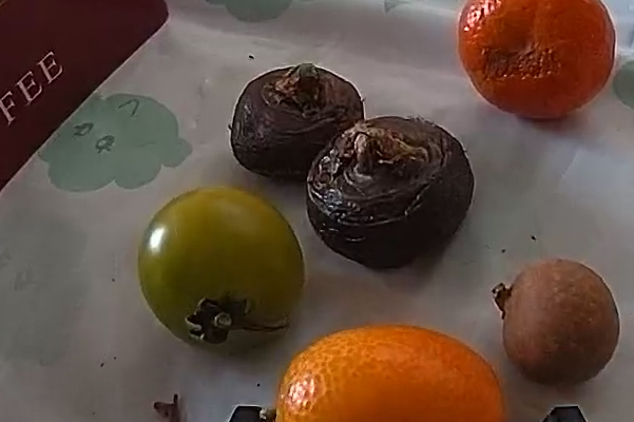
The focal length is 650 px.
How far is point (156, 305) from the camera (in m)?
0.128
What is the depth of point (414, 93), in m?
0.192
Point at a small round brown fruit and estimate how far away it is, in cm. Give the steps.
Position in the image: (558, 308)
Edges: (546, 260), (573, 384)
Size in pixels = √((573 - 546)² + (384 - 260)²) = 127 px
Physical size ≈ 2.5 cm
Distance from the camera = focal length · physical size / size in pixels = 650 · 2.5 / 127 = 12.8 cm
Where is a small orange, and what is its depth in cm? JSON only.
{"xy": [388, 418], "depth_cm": 10.0}
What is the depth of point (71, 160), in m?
0.192
